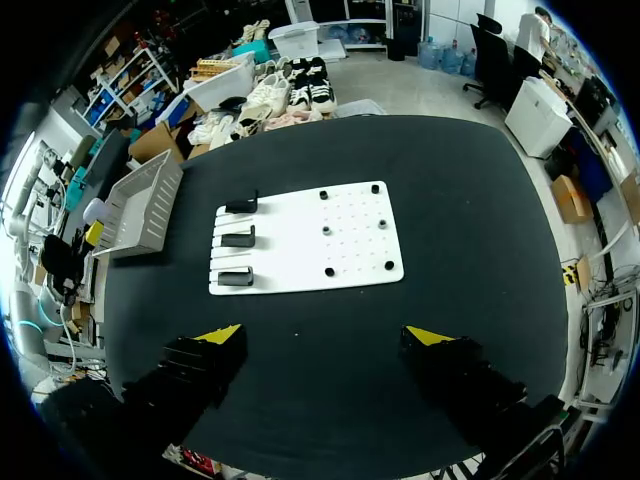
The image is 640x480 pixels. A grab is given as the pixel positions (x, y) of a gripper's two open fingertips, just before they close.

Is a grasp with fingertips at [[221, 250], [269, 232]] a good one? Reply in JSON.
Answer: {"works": true}

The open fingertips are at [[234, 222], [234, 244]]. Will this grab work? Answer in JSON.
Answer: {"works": false, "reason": "finger_hits_object"}

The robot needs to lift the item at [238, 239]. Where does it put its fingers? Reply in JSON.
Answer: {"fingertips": [[243, 255], [244, 230]]}

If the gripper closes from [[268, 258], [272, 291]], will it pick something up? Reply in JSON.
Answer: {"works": false, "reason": "slips"}

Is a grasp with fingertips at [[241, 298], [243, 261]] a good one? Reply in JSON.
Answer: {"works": true}

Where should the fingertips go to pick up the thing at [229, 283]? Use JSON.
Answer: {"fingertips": [[242, 266], [242, 293]]}

